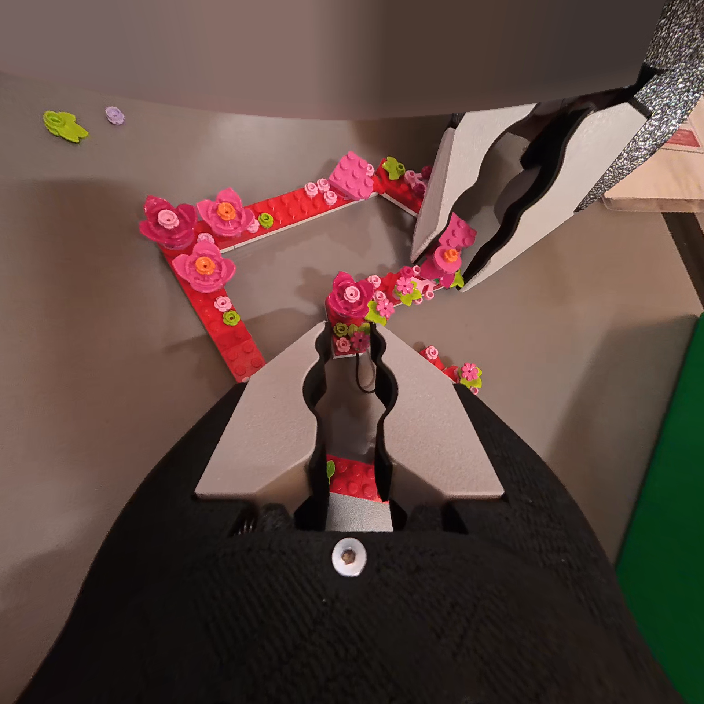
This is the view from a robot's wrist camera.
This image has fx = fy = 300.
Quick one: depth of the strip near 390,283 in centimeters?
about 16.8 centimetres
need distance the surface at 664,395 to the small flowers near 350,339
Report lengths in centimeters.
about 25.0 centimetres
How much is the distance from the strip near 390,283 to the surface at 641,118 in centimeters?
about 12.7 centimetres
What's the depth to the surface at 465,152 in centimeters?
about 14.0 centimetres
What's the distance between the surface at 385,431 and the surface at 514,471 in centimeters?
about 3.1 centimetres
